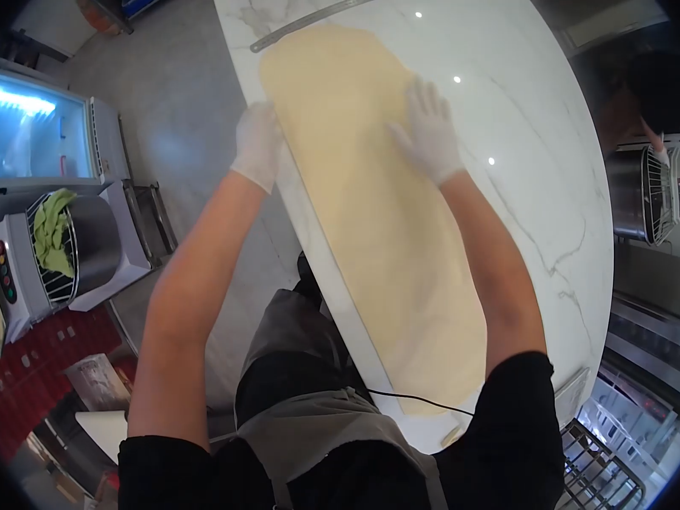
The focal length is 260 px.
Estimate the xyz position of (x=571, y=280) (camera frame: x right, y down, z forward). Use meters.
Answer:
(0.679, 0.080, 0.536)

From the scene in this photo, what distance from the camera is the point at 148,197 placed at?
3.621ft

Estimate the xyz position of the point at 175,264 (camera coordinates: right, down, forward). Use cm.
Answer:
(-18.3, 1.2, 24.8)

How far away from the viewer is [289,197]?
43.5 cm

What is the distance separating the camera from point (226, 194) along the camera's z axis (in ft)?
0.921

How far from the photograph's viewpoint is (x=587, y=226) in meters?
0.508

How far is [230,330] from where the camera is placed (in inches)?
58.26

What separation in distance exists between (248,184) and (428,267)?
0.348m

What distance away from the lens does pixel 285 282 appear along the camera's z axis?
1.504m

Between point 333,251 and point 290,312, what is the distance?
30.4cm

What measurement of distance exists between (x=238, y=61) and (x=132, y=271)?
91.6 cm

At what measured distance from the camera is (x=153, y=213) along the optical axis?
1.139 metres

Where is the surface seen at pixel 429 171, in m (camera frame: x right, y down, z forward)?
(0.137, -0.127, 0.367)

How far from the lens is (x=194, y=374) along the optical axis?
0.787 ft

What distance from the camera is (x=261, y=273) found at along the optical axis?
1429 mm

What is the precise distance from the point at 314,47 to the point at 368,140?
21.6 cm

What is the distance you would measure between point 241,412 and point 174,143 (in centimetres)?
140.9
